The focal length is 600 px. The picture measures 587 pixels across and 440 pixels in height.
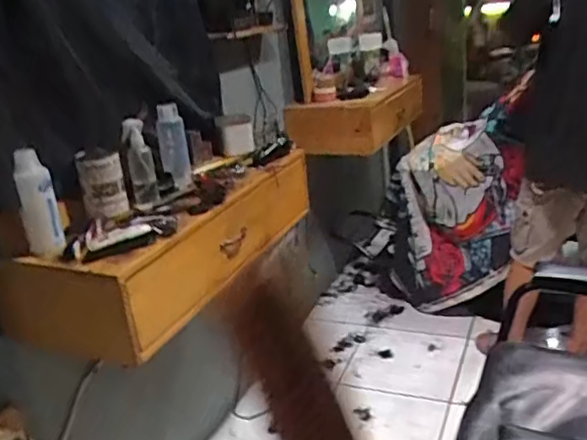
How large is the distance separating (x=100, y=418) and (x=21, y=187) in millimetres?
699

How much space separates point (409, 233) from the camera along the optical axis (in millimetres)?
2381

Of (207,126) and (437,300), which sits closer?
(207,126)

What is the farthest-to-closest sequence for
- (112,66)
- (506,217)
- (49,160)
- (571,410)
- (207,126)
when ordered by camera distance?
(506,217) → (207,126) → (112,66) → (49,160) → (571,410)

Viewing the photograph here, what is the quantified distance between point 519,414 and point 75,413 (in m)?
1.021

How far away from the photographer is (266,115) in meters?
2.105

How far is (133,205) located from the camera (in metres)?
1.266

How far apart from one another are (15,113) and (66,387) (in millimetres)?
680

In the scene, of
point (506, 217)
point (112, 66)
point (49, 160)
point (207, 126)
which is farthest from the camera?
point (506, 217)

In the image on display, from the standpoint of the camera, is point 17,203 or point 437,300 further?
point 437,300

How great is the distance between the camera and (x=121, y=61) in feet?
4.254

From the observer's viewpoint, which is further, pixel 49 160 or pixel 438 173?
pixel 438 173

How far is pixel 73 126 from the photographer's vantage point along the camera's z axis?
1180 millimetres

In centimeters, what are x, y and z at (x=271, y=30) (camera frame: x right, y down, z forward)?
(-7.4, -65.0, 205.1)

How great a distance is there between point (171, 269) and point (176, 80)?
47.3 centimetres

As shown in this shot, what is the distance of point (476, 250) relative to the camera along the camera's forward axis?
2.221 meters

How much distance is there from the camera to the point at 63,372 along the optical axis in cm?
137.4

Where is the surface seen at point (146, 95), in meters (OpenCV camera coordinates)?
(-0.334, -0.282, 1.355)

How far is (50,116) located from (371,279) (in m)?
1.807

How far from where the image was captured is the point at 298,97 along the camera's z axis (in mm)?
2188

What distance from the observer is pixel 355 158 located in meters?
2.184

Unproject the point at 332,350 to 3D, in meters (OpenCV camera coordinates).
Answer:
(0.147, 0.488, 2.238)

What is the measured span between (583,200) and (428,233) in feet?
2.045
